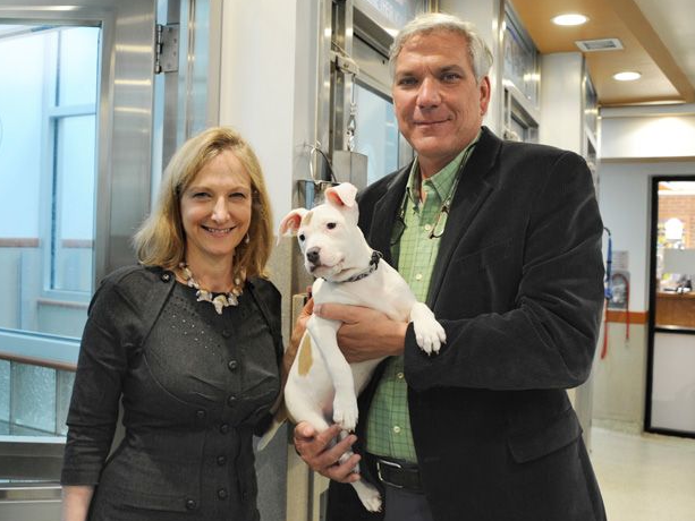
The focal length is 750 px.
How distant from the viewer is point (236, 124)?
217 cm

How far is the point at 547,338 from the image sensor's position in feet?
4.20

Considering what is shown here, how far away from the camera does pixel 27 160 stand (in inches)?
82.5

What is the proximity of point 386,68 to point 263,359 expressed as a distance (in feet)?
5.70

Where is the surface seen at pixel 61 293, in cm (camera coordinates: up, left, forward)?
(-10, 81, 212)

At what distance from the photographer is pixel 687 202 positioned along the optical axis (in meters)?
7.26

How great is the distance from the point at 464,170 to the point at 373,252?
25 centimetres

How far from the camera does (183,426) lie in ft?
4.92

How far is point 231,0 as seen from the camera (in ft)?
7.12

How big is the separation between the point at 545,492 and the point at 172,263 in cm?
88

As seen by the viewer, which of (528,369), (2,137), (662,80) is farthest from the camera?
(662,80)

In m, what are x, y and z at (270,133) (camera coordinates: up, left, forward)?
(0.36, 0.22, 2.12)

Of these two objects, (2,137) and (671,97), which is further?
(671,97)

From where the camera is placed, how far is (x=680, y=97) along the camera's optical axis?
6.42 m

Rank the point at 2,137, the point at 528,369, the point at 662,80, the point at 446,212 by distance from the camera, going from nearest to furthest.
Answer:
the point at 528,369, the point at 446,212, the point at 2,137, the point at 662,80

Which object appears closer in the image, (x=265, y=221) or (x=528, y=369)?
(x=528, y=369)

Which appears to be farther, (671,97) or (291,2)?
(671,97)

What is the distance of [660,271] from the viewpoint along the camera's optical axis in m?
7.35

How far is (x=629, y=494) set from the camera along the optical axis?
209 inches

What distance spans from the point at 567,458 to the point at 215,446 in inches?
26.9

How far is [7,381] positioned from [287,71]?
3.88ft

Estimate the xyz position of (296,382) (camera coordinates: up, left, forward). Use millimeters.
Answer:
(-247, 104, 1517)

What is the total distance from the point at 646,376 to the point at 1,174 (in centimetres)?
668
